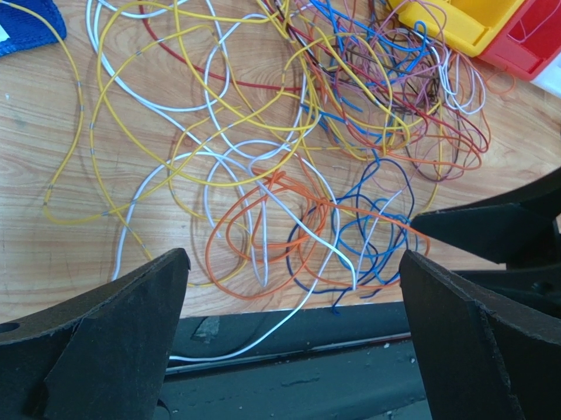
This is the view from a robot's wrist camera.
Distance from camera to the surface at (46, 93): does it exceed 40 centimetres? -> no
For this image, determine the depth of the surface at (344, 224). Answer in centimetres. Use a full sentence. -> The surface at (344, 224) is at a depth of 32.4 centimetres.
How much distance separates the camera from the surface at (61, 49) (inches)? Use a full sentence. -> Looking through the camera, the surface at (61, 49) is about 8.4 inches away.
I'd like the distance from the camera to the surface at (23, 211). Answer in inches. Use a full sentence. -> Looking through the camera, the surface at (23, 211) is about 8.0 inches away.
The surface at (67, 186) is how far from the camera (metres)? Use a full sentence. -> The distance from the camera to the surface at (67, 186) is 0.213 metres.
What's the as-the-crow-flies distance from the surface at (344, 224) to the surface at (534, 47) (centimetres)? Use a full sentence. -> Going straight from the surface at (344, 224) to the surface at (534, 47) covers 34.0 centimetres.
